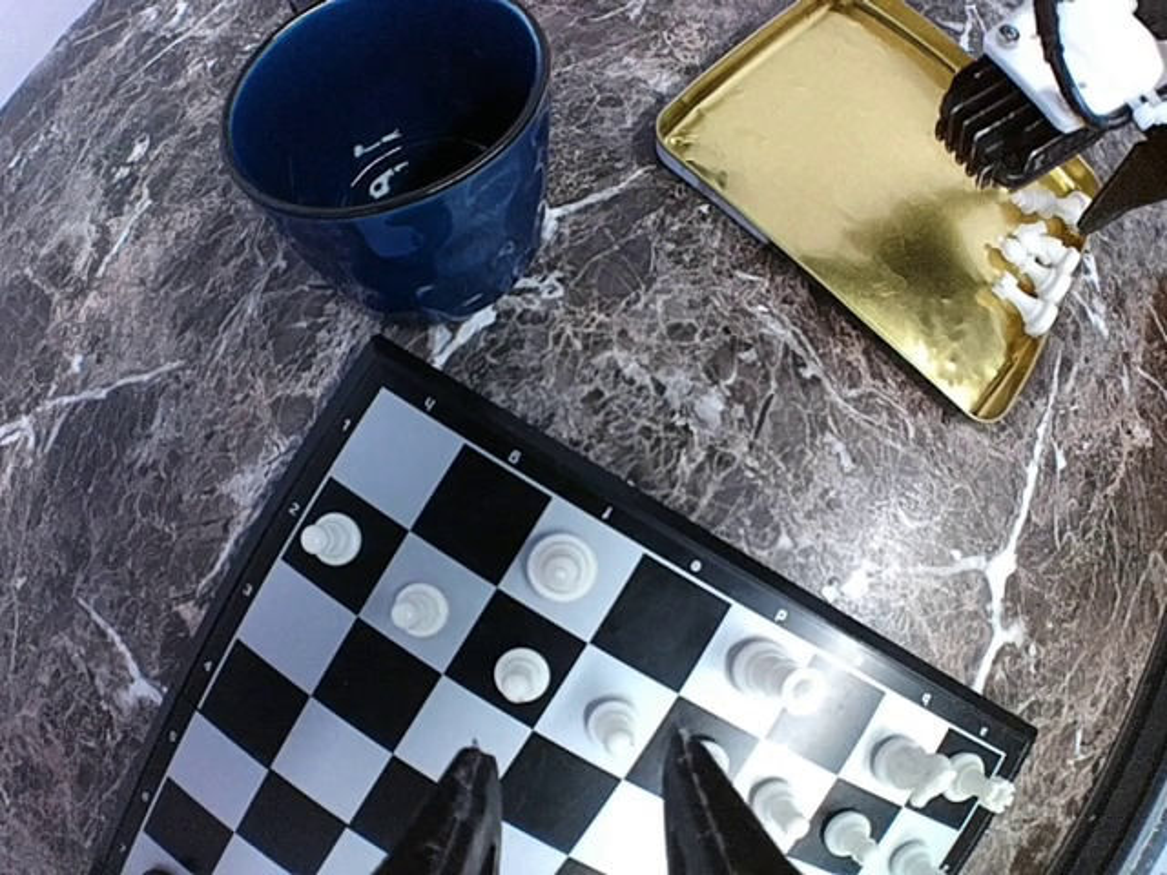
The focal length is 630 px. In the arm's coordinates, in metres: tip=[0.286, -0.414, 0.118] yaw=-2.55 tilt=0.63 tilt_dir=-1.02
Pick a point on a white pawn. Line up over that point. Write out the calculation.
White pawn: at (330, 538)
Going straight down, the gripper lands at: (572, 683)
Gap right in the picture ≈ -0.072 m
Gap up in the picture ≈ 0.042 m
Picture right, in the arm's axes = (cos(yaw), sin(yaw)) = (cos(-2.55), sin(-2.55)) = (-0.830, -0.558)
Picture up, in the arm's axes = (-sin(yaw), cos(yaw)) = (0.558, -0.830)
Move = gap right * picture right + gap up * picture up = -0.072 * (-0.830, -0.558) + 0.042 * (0.558, -0.830) = (0.083, 0.005) m
New position = tip + move = (0.286, -0.414) + (0.083, 0.005) = (0.369, -0.409) m
Distance to move = sqrt(0.083^2 + 0.005^2) = 0.083 m
Already lined up (within 0.02 m)? 0.083 >= 0.02, so no
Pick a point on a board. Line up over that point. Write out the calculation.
Board: at (314, 720)
Going straight down, the gripper lands at: (572, 683)
Gap right in the picture ≈ -0.082 m
Gap up in the picture ≈ -0.016 m
Picture right, in the arm's axes = (cos(yaw), sin(yaw)) = (cos(-2.55), sin(-2.55)) = (-0.830, -0.558)
Picture up, in the arm's axes = (-sin(yaw), cos(yaw)) = (0.558, -0.830)
Move = gap right * picture right + gap up * picture up = -0.082 * (-0.830, -0.558) + (-0.016) * (0.558, -0.830) = (0.059, 0.059) m
New position = tip + move = (0.286, -0.414) + (0.059, 0.059) = (0.345, -0.355) m
Distance to move = sqrt(0.059^2 + 0.059^2) = 0.083 m
Already lined up (within 0.02 m)? 0.083 >= 0.02, so no
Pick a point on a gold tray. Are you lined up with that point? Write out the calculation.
Gold tray: at (805, 132)
Going straight down, the gripper lands at: (572, 683)
Gap right in the picture ≈ 0.101 m
Gap up in the picture ≈ 0.204 m
Picture right, in the arm's axes = (cos(yaw), sin(yaw)) = (cos(-2.55), sin(-2.55)) = (-0.830, -0.558)
Picture up, in the arm's axes = (-sin(yaw), cos(yaw)) = (0.558, -0.830)
Move = gap right * picture right + gap up * picture up = 0.101 * (-0.830, -0.558) + 0.204 * (0.558, -0.830) = (0.030, -0.226) m
New position = tip + move = (0.286, -0.414) + (0.030, -0.226) = (0.316, -0.640) m
Distance to move = sqrt(0.030^2 + (-0.226)^2) = 0.228 m
Lined up (within 0.02 m)? 0.228 >= 0.02, so no
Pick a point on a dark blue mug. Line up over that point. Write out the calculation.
Dark blue mug: at (387, 119)
Going straight down, the gripper lands at: (572, 683)
Gap right in the picture ≈ -0.063 m
Gap up in the picture ≈ 0.188 m
Picture right, in the arm's axes = (cos(yaw), sin(yaw)) = (cos(-2.55), sin(-2.55)) = (-0.830, -0.558)
Picture up, in the arm's axes = (-sin(yaw), cos(yaw)) = (0.558, -0.830)
Move = gap right * picture right + gap up * picture up = -0.063 * (-0.830, -0.558) + 0.188 * (0.558, -0.830) = (0.157, -0.121) m
New position = tip + move = (0.286, -0.414) + (0.157, -0.121) = (0.443, -0.535) m
Distance to move = sqrt(0.157^2 + (-0.121)^2) = 0.198 m
Already lined up (within 0.02 m)? 0.198 >= 0.02, so no
